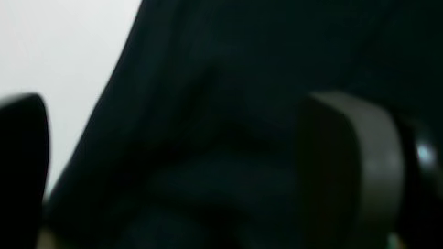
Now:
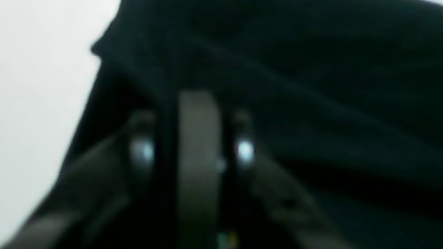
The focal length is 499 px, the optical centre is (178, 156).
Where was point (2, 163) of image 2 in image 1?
out of view
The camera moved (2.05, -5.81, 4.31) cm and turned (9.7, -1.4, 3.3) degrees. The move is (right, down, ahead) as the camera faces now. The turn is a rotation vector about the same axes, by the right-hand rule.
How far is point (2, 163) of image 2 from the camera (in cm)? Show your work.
In image 1: out of view, so can't triangulate
Depth by eye: about 14.6 cm
